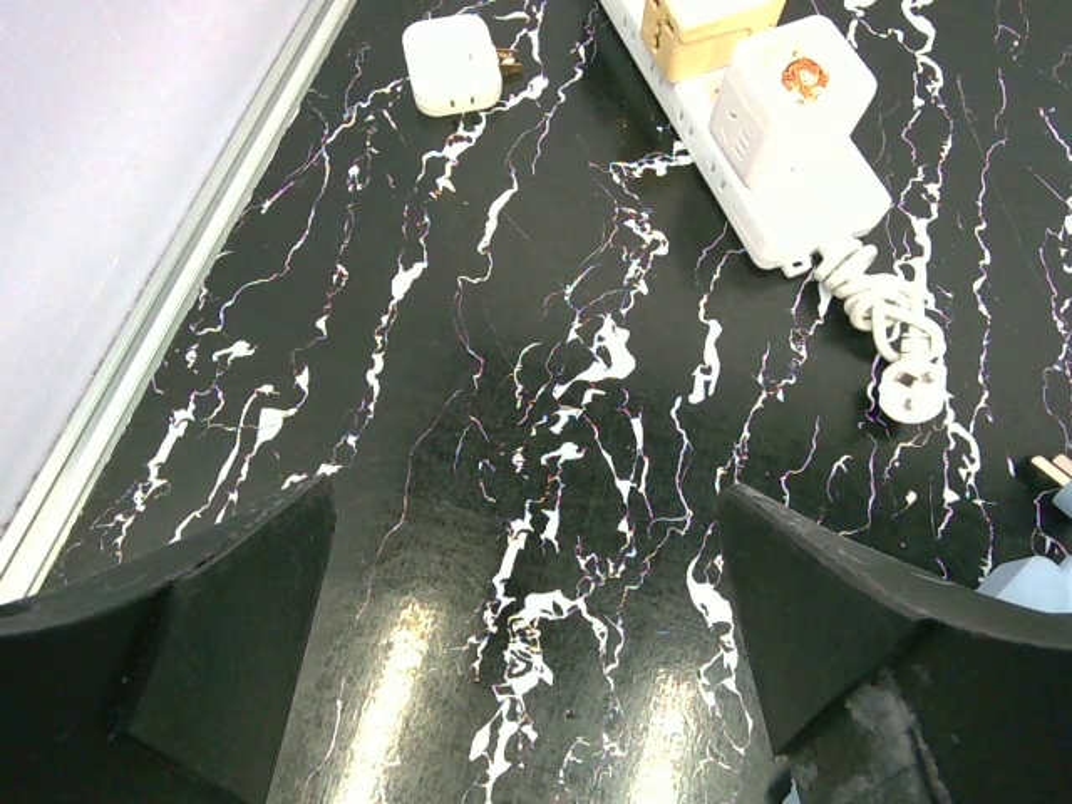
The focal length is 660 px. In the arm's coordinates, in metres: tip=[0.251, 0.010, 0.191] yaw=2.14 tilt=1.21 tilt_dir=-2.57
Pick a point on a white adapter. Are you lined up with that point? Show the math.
White adapter: pixel (453, 57)
Spot straight below the gripper: (529, 572)
Offset right in the picture: about -0.053 m
Offset up in the picture: about 0.313 m
Picture right, in the arm's axes = (cos(yaw), sin(yaw)) = (cos(2.14), sin(2.14)) = (-0.539, 0.842)
Picture up, in the arm's axes = (-sin(yaw), cos(yaw)) = (-0.842, -0.539)
Move = offset right * picture right + offset up * picture up = -0.053 * (-0.539, 0.842) + 0.313 * (-0.842, -0.539) = (-0.235, -0.213) m
New position = tip + move = (0.251, 0.010) + (-0.235, -0.213) = (0.016, -0.203) m
Length of the move = sqrt((-0.235)^2 + (-0.213)^2) = 0.317 m
Lined up (within 0.02 m)? 0.317 >= 0.02, so no
